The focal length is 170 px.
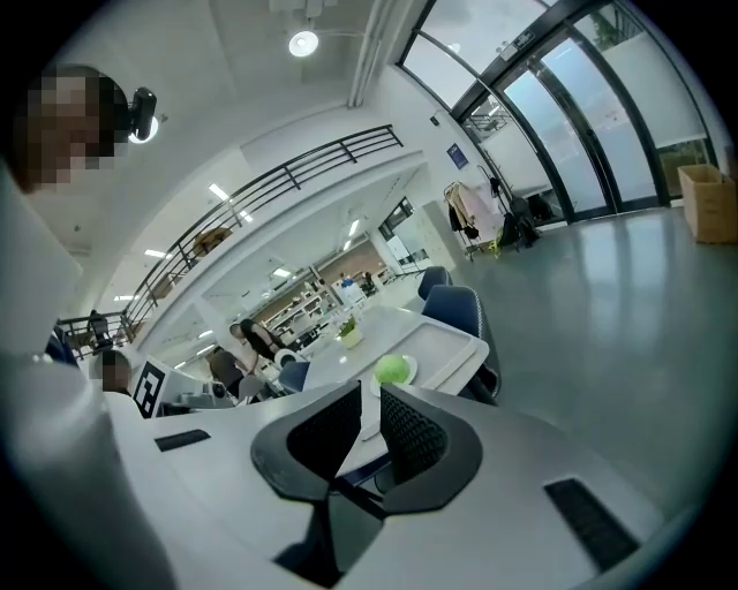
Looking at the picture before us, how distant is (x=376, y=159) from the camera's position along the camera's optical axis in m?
2.905

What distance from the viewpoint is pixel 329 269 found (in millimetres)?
5962

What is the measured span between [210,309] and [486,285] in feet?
14.612

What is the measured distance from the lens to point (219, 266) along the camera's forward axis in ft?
7.920

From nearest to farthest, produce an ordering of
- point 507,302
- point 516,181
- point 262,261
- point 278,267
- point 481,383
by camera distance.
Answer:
point 481,383 → point 507,302 → point 516,181 → point 262,261 → point 278,267

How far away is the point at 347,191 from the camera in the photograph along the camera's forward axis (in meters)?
2.873

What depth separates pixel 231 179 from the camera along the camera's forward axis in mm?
3084

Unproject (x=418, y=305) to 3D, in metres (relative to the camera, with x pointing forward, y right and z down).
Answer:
(3.449, 0.941, 0.122)

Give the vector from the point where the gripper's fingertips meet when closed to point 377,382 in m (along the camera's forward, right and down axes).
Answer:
(0.374, 0.026, 0.186)

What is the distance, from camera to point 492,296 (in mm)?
1817

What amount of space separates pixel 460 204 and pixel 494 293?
6.035 feet

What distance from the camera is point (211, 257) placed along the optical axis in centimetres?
229.1

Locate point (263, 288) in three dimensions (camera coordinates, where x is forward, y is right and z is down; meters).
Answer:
(2.721, -1.846, -0.194)

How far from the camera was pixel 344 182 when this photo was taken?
2839 millimetres

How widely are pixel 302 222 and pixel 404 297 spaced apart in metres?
2.977

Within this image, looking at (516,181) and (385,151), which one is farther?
(385,151)

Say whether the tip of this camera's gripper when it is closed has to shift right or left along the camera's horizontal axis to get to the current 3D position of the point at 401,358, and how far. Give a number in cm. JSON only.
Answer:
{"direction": "right", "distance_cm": 9.1}

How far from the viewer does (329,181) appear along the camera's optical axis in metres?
2.694

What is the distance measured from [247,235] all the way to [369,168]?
99.24 inches

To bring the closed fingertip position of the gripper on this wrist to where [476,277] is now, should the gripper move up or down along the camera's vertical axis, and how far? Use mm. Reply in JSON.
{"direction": "up", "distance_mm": 416}

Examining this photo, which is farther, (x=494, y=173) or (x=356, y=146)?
(x=356, y=146)

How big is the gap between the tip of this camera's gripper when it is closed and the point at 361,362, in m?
0.656

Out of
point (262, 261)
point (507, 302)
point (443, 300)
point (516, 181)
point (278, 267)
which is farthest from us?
point (278, 267)

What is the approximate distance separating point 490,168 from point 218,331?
561.5cm

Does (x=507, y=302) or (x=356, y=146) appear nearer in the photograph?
(x=507, y=302)

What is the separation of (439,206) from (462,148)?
150.8 centimetres

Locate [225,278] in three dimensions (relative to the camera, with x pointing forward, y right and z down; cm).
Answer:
(273.7, -275.6, -41.1)
